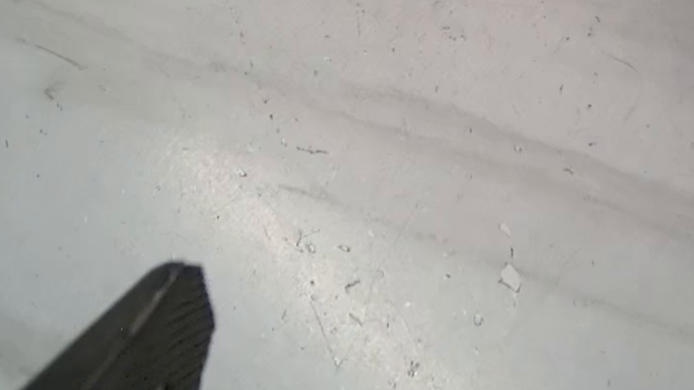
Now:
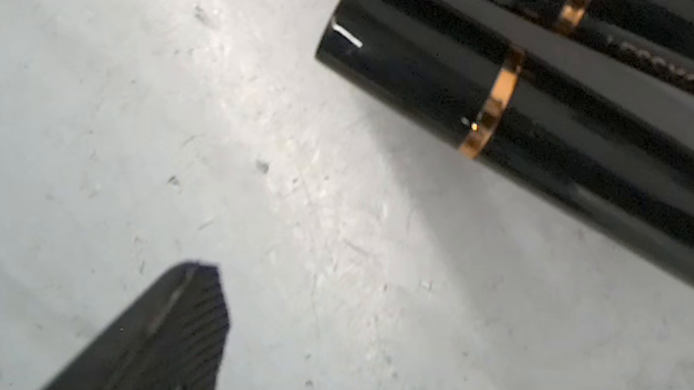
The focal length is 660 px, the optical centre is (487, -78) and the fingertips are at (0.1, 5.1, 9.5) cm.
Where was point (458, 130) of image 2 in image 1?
out of view
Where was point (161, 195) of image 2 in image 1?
out of view
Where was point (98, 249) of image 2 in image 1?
[215, 21]
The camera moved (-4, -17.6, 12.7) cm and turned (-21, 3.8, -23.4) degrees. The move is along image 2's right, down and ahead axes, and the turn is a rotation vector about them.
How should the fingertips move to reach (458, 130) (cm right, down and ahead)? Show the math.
Match in image 1: out of view, so can't triangulate
Estimated depth ≈ 11.0 cm
Right of the camera ≈ -0.5 cm
Down from the camera ≈ 3.2 cm
Offset = (right, down, depth) - fingertips = (-0.5, 3.2, 11.0) - (0.1, 5.1, 9.5) = (-0.6, -1.9, 1.5) cm
Would the fingertips close on that exact spot? no
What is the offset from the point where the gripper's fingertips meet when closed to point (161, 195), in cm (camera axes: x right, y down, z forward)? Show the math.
Match in image 1: out of view, so can't triangulate
Estimated depth ≈ 13.5 cm
Right of the camera ≈ -6.7 cm
Down from the camera ≈ 5.2 cm
Offset = (right, down, depth) - fingertips = (-6.7, 5.2, 13.5) - (0.1, 5.1, 9.5) = (-6.8, 0.1, 4.0) cm
Would the fingertips close on that exact spot? no
